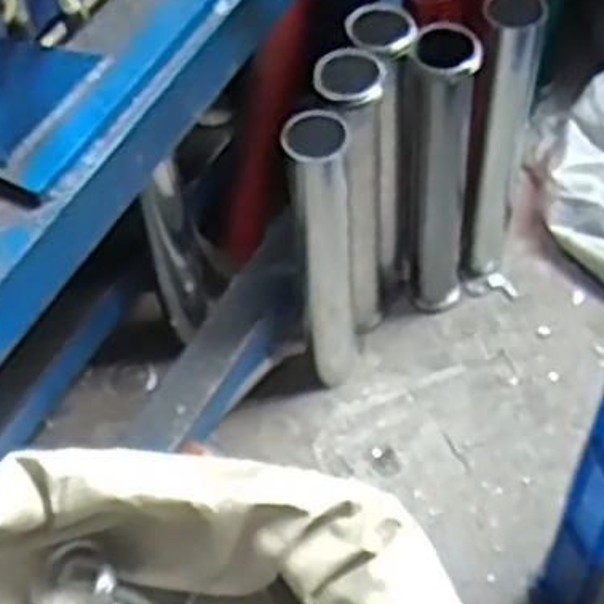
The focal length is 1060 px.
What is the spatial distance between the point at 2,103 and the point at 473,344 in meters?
0.653

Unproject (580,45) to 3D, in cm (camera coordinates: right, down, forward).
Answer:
(34.5, -31.7, 132.3)

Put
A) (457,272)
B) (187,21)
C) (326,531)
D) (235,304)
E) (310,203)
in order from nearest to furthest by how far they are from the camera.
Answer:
(326,531)
(187,21)
(310,203)
(235,304)
(457,272)

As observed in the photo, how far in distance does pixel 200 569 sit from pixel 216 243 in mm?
521

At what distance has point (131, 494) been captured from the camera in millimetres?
627

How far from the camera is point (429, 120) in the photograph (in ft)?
3.057

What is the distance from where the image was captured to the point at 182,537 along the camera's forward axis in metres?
0.640

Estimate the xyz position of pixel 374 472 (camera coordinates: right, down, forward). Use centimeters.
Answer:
(7.3, 17.0, 106.1)

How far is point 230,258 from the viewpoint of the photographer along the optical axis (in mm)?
1121

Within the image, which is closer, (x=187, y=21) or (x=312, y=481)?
(x=312, y=481)

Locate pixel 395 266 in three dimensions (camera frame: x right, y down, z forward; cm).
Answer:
(10.1, -3.8, 114.7)

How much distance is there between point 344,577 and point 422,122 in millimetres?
459

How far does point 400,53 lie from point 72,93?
1.132 feet

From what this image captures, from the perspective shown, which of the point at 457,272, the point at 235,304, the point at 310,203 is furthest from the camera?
the point at 457,272

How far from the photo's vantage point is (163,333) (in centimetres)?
115.4

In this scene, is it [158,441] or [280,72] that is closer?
[158,441]

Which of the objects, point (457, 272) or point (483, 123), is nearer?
point (483, 123)

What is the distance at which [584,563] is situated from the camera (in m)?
0.839

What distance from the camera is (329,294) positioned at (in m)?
1.015

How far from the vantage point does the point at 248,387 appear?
110.4 cm

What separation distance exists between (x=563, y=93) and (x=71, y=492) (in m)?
0.870

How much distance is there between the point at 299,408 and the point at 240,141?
28.5cm

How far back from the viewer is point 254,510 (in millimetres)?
623
